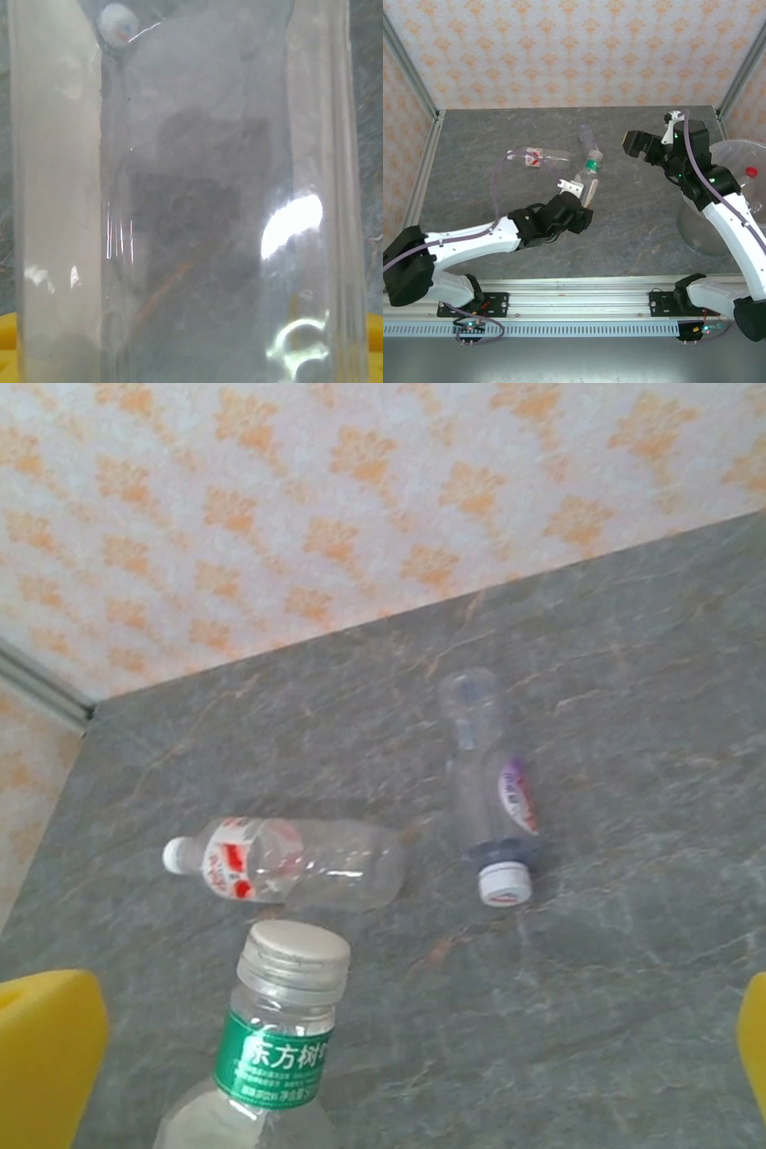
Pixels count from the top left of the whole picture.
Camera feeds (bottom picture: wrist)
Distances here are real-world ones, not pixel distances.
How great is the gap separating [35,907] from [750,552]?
2.546ft

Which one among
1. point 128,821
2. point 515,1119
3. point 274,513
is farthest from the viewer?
point 128,821

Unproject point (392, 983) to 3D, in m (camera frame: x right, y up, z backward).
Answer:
(0.007, -0.153, -0.451)

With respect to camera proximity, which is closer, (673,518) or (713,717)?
(713,717)

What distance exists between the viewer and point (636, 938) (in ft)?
1.25

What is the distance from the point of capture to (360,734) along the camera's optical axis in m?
0.59

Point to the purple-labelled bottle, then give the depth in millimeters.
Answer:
(489, 783), 427 millimeters

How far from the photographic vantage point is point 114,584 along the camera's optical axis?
699 millimetres

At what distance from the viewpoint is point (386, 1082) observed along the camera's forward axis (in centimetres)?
41.8

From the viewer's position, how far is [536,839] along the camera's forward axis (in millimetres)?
414

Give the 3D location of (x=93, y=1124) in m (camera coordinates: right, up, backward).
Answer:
(-0.232, -0.290, -0.526)

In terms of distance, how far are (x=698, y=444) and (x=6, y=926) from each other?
817 millimetres

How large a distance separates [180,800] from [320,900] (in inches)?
10.53

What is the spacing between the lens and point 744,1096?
0.32 meters

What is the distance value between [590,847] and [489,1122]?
18.1 cm

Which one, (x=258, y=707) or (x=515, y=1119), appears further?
(x=258, y=707)

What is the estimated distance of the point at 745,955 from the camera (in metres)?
0.34

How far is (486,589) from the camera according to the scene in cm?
60.2
